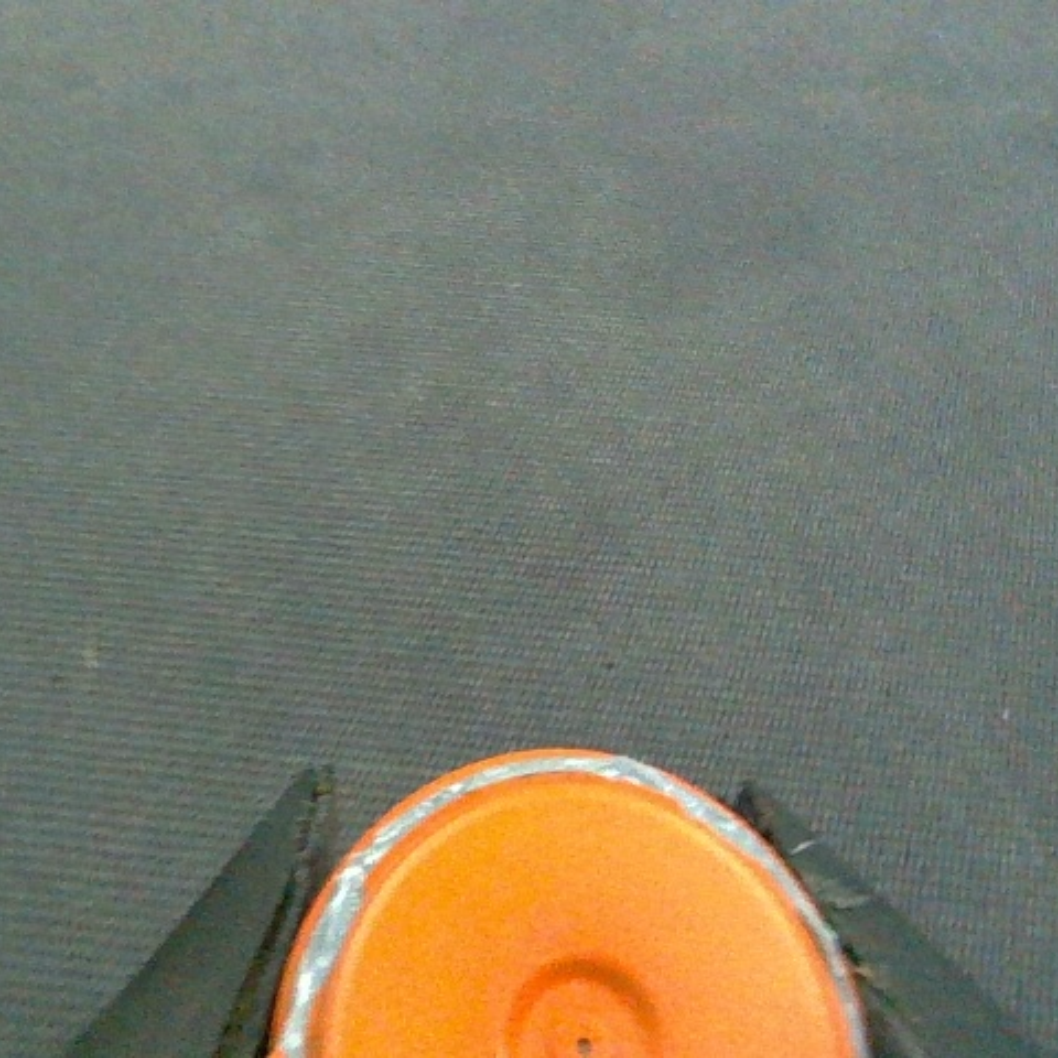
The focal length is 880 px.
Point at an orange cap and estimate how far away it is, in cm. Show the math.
Position in the image: (556, 902)
Opposite edges: (316, 903), (812, 903)
Apparent span = 812 - 316 = 496 px
Real span ≈ 4.0 cm
Distance from the camera = focal length · real span / apparent span = 880 · 4.0 / 496 = 7.1 cm
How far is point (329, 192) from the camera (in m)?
0.261
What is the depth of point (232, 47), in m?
0.309
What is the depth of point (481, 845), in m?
0.073
